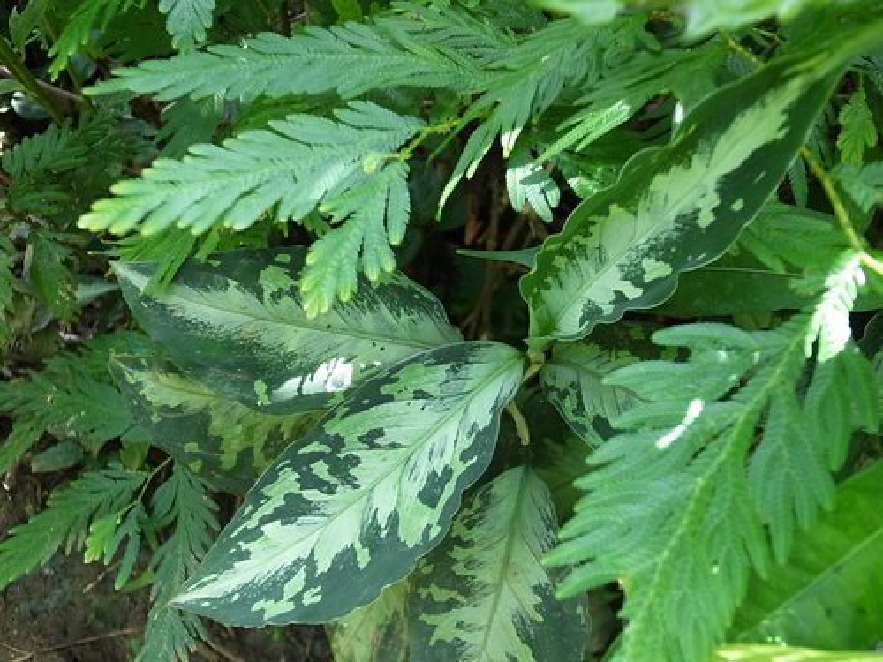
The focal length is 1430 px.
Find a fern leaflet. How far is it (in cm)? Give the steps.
Position in the image: (285, 189)
Edges: (80, 221), (405, 182)
Size in pixels = sqrt((405 - 80)**2 + (221 - 182)**2) = 327 px
Physical size ~ 11.2 cm
Depth = focal length * physical size / size in pixels = 1430 * 11.2 / 327 = 49.0 cm
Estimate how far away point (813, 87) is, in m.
0.442
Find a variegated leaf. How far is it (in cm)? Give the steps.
Position in the image: (359, 491)
Edges: (214, 618), (514, 350)
Size in pixels = sqrt((514 - 214)**2 + (618 - 350)**2) = 402 px
Physical size ~ 16.1 cm
Depth = focal length * physical size / size in pixels = 1430 * 16.1 / 402 = 57.3 cm
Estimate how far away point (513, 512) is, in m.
0.621
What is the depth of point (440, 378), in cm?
58.2
